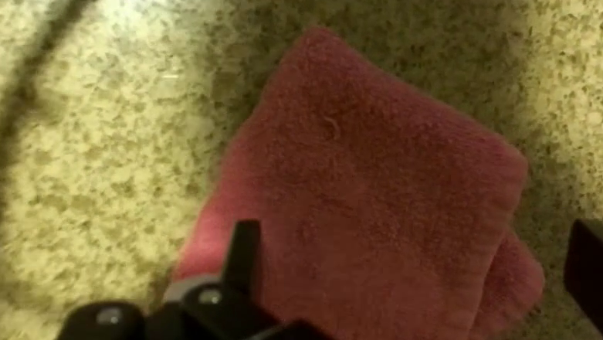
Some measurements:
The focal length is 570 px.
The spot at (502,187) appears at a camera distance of 225 mm.
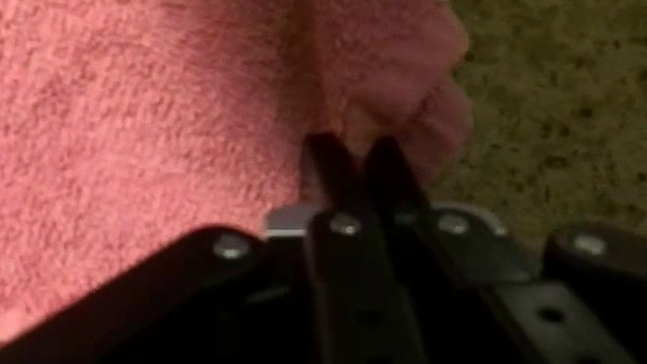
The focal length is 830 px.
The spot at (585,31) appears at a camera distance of 220 mm.
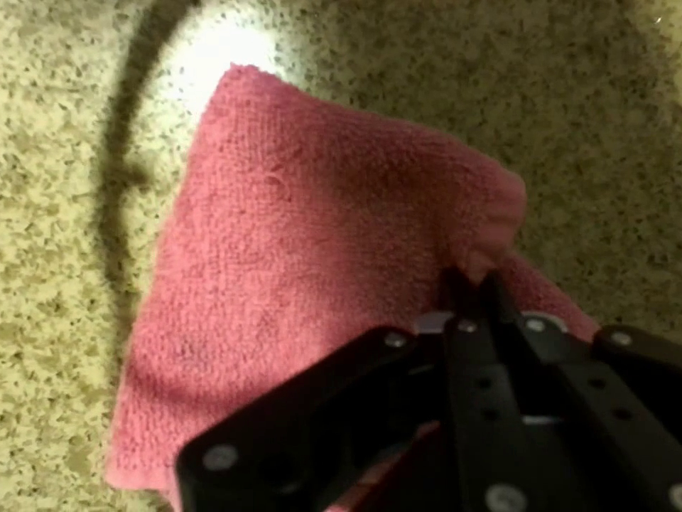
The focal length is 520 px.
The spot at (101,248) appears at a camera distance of 197 mm.
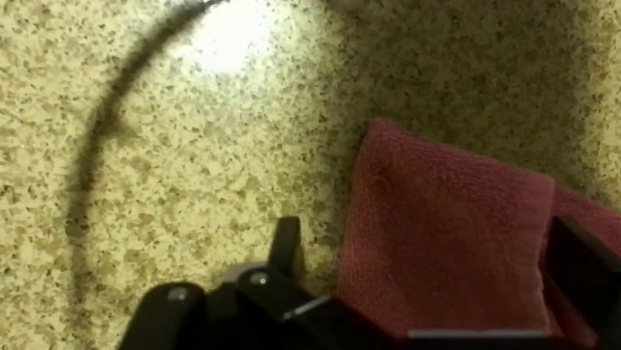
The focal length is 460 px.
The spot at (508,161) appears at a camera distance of 246 mm.
